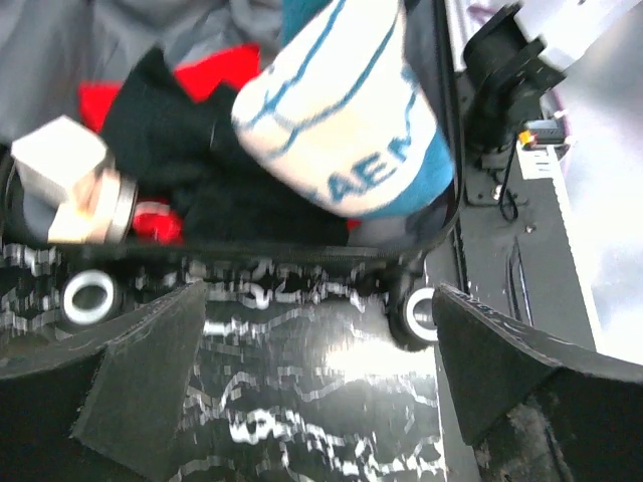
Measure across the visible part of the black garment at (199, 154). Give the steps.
True size ≈ 21.6 cm
Opposite edges: (128, 79), (283, 241)
Size in the image = √((283 − 128)² + (241 − 79)²) = 224 px
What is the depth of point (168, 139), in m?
0.331
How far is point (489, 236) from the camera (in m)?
0.438
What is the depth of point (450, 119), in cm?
36.4
